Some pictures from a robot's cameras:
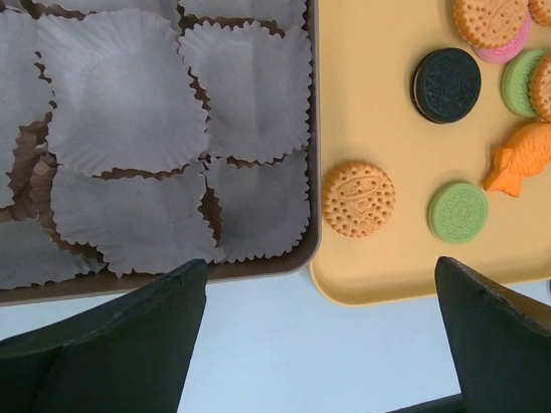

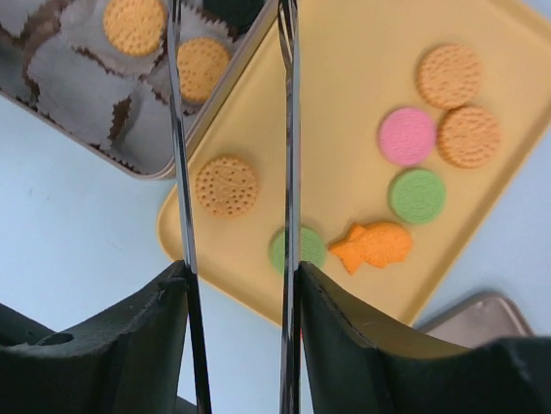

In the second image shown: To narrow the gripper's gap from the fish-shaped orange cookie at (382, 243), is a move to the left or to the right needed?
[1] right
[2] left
1
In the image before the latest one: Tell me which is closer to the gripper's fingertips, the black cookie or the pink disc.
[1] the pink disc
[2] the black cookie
2
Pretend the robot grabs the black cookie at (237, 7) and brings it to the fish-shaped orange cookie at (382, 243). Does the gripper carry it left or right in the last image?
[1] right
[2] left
1
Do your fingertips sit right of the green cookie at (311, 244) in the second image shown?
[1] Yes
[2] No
2
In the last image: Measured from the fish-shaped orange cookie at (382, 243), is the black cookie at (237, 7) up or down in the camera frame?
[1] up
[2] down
1
